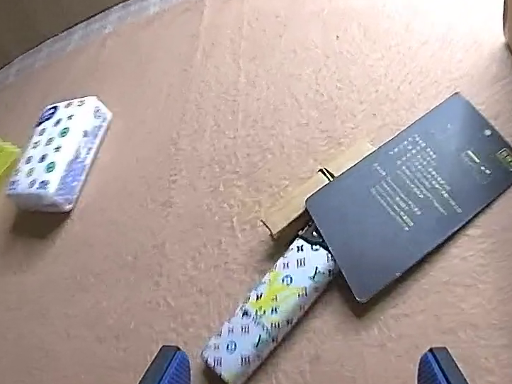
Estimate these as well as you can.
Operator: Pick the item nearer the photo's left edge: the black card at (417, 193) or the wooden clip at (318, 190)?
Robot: the wooden clip
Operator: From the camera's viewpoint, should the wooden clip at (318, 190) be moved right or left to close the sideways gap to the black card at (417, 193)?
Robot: right
